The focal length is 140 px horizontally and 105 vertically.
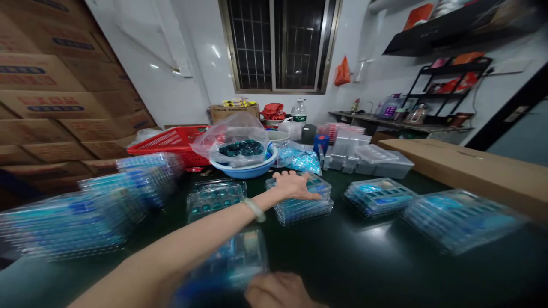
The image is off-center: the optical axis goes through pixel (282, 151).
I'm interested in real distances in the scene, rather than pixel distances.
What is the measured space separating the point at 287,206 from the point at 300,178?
3.59 inches

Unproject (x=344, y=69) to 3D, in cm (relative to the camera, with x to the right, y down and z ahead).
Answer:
(88.5, -154.7, 193.1)

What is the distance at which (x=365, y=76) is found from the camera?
190.4 centimetres

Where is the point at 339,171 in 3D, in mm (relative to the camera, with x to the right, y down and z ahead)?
(267, 130, 641)

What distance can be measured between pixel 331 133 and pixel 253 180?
59.8cm

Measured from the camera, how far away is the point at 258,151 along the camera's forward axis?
0.545m

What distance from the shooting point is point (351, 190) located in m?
0.421

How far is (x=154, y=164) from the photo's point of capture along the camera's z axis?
46.6 cm

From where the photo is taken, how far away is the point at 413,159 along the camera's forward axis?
0.627 m

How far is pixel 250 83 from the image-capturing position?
6.795 ft

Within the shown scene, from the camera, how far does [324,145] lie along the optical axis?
71.4 centimetres

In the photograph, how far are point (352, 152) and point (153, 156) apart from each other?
2.464 ft

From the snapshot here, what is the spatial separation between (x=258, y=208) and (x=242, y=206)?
28mm

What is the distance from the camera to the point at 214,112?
119.4 cm

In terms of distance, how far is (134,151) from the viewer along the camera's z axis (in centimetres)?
53.2

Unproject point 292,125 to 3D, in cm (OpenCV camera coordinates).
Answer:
(6.9, -25.3, 99.0)

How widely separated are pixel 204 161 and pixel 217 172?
0.426 ft
